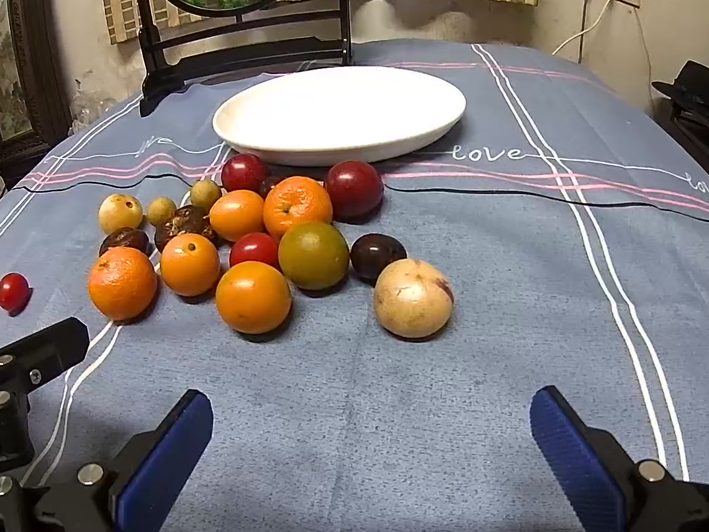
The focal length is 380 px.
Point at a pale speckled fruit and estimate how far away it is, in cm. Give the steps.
Pixel: (414, 298)
Edge pixels: (376, 281), (449, 317)
Apparent size = √((449 - 376)² + (317 - 281)²) = 81 px
True size ≈ 4.0 cm
Distance = focal length × true size / apparent size = 380 × 4.0 / 81 = 18.8 cm
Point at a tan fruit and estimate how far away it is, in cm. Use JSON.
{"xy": [121, 208], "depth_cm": 24.8}
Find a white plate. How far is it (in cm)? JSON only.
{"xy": [324, 116], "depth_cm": 38.4}
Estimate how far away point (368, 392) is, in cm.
16.4
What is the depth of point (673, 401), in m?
0.14
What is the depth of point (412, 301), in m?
0.17
